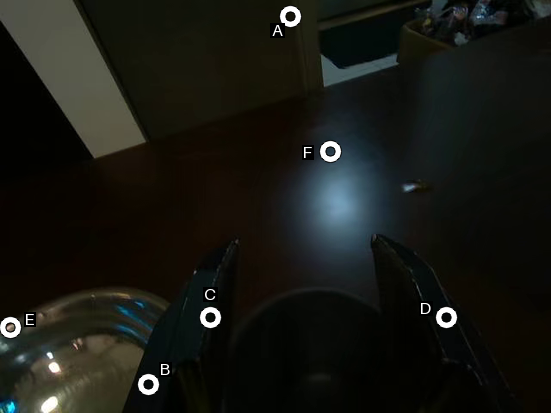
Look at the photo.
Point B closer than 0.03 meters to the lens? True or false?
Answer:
False.
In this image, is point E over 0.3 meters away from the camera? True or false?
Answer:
False.
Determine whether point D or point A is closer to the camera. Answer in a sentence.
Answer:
Checking point D against point A, the one with less depth is point D.
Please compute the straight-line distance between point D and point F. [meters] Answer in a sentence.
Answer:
The actual distance between point D and point F is close to 0.346 meters.
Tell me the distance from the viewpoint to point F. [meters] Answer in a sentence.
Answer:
From the look of it, point F is 0.408 meters from the camera.
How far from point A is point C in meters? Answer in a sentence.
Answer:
Between point C and point A, the distance is 1.012 meters.
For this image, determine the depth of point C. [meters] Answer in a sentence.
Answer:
The camera depth at point C is 0.075 meters.
